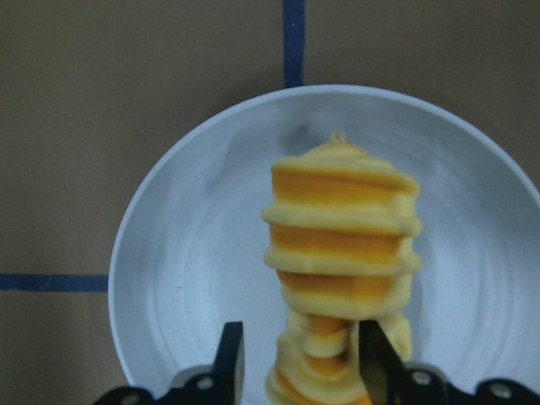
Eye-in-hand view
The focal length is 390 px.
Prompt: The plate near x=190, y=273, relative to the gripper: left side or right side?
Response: I'd say left.

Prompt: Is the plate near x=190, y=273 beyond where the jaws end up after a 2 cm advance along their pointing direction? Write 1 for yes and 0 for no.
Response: 1

